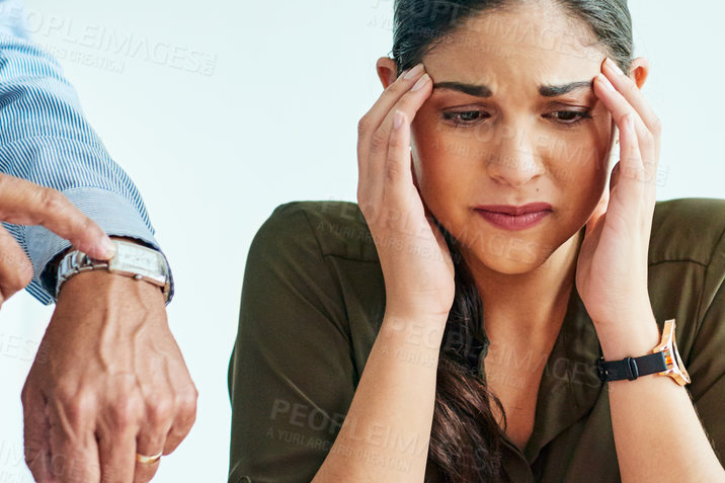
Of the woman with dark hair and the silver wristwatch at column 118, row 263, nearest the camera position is the silver wristwatch.
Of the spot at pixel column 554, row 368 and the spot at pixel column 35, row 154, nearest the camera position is the spot at pixel column 35, row 154.
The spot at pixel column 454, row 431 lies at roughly 1.3 m from the camera.
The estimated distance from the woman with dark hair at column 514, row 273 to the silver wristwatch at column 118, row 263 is 0.4 m.
